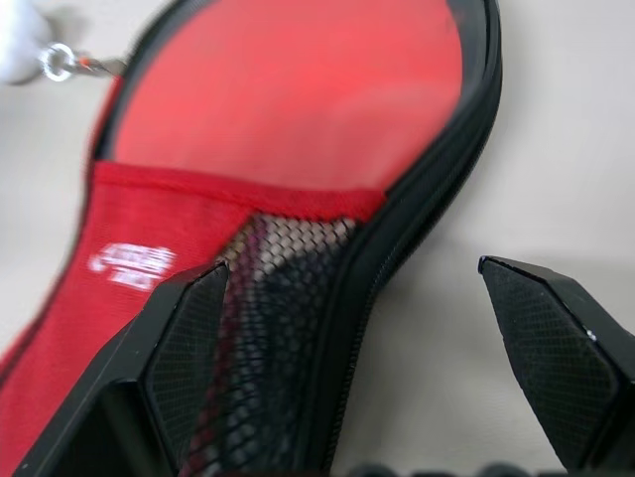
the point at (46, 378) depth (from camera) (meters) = 0.136
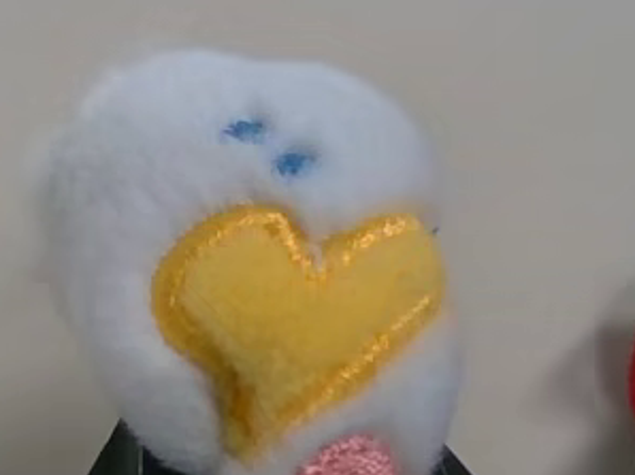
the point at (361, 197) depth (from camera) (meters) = 0.073
